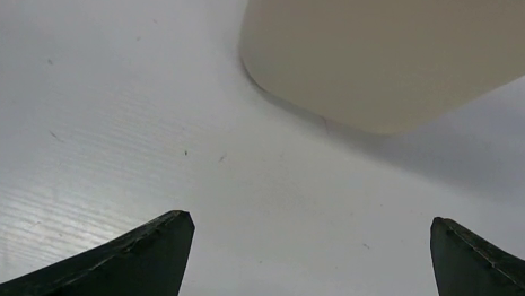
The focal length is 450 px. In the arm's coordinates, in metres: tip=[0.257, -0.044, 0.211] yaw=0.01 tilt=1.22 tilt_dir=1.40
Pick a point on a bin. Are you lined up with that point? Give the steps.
Bin: at (439, 12)
Spot straight below the gripper: (203, 269)
Gap right in the picture ≈ 0.078 m
Gap up in the picture ≈ 0.119 m
Picture right, in the arm's axes = (cos(yaw), sin(yaw)) = (cos(0.01), sin(0.01)) = (1.000, 0.010)
Picture up, in the arm's axes = (-sin(yaw), cos(yaw)) = (-0.010, 1.000)
Move = gap right · picture right + gap up · picture up = 0.078 · (1.000, 0.010) + 0.119 · (-0.010, 1.000) = (0.077, 0.120) m
New position = tip + move = (0.257, -0.044) + (0.077, 0.120) = (0.334, 0.076) m
Length of the move = √(0.077² + 0.120²) = 0.143 m
Lined up (within 0.02 m)? 0.143 ≥ 0.02, so no
